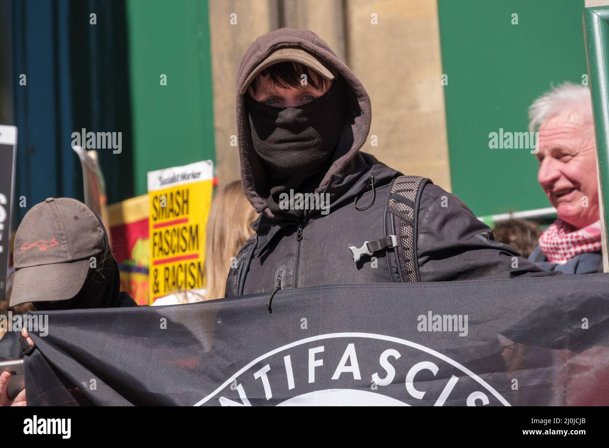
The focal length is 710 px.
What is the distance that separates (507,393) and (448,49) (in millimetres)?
4013

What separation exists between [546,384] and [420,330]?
39cm

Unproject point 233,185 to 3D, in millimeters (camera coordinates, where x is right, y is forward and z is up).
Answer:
(-464, 4660, 251)

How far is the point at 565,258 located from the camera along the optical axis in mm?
4070

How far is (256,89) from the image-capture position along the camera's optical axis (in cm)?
264

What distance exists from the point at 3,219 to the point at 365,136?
3314 mm

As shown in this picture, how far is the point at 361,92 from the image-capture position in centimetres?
261

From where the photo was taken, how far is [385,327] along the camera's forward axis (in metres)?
2.15

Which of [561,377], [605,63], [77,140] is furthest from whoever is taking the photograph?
[77,140]

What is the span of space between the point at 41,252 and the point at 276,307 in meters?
1.21

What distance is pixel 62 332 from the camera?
244 cm

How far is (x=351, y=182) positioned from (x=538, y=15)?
134 inches

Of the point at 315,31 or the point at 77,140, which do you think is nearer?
the point at 315,31

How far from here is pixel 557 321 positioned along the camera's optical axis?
2.04 meters

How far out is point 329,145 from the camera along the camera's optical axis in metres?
2.57

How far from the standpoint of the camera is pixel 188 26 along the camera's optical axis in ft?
23.6

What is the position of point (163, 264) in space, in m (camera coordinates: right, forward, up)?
(-1.20, 6.02, -0.34)

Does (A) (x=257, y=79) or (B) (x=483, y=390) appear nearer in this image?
(B) (x=483, y=390)

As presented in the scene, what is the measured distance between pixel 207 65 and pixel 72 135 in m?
2.23

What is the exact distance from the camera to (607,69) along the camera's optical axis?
250 cm

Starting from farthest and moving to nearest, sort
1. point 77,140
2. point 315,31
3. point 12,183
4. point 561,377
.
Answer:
point 77,140 → point 315,31 → point 12,183 → point 561,377

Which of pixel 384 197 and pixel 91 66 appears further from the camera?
pixel 91 66

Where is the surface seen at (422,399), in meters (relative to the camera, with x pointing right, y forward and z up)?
(0.35, 2.09, -0.52)
